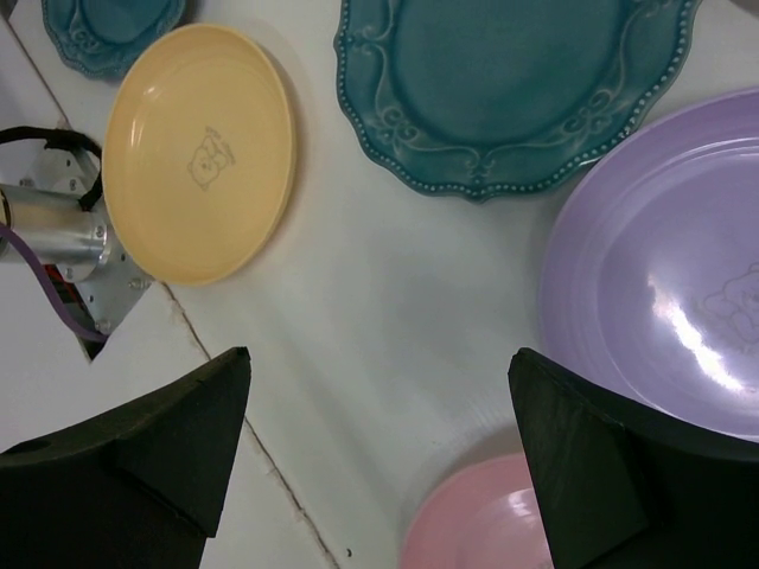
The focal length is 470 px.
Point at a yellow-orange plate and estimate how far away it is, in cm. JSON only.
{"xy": [198, 153], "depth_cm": 37.3}
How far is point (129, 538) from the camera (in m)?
0.078
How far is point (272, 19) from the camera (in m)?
0.347
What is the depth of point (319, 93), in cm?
33.2
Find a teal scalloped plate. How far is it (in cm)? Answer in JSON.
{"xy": [480, 100], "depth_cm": 27.9}
